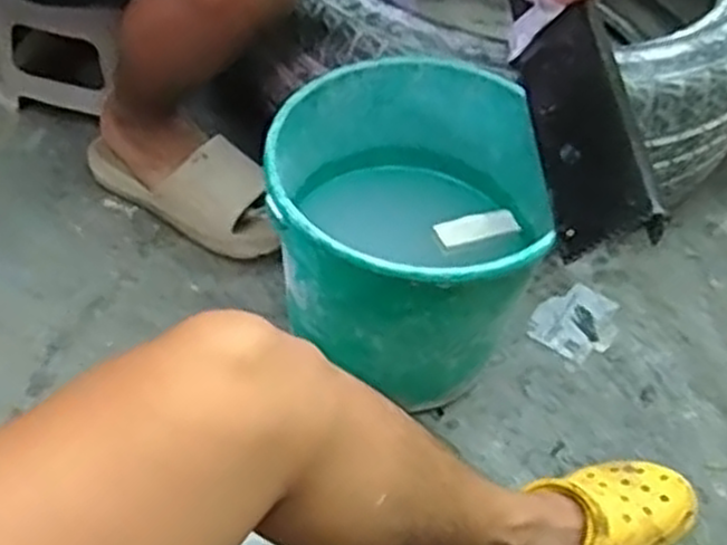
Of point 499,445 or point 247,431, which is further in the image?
point 499,445

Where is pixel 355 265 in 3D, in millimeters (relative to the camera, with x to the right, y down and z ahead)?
(-7, -5, 688)

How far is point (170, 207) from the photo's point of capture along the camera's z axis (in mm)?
989

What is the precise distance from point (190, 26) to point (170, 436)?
18.52 inches

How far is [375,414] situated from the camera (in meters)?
0.516

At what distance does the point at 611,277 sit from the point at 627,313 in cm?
5.4

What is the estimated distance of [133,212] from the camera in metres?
1.020

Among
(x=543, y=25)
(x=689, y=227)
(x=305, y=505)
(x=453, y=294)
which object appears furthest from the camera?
(x=689, y=227)

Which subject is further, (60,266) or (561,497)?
(60,266)

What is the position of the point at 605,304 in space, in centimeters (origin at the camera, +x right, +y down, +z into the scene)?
(28.5, 3.9, 100.9)

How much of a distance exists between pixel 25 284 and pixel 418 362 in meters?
0.458

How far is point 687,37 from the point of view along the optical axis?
944 mm

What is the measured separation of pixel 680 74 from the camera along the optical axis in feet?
2.966

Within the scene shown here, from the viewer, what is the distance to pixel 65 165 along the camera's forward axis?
1.060 metres

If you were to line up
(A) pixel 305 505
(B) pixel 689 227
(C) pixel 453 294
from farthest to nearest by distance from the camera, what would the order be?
(B) pixel 689 227, (C) pixel 453 294, (A) pixel 305 505

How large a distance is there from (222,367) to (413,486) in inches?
8.01

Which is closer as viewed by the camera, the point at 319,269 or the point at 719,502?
the point at 319,269

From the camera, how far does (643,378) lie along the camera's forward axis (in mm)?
949

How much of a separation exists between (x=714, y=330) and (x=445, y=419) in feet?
1.154

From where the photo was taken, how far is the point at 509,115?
2.824ft

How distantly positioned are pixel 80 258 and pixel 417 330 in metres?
0.447

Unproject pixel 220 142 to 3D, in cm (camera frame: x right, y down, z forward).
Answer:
(-16.3, -14.7, 97.1)

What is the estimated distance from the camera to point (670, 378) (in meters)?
0.949
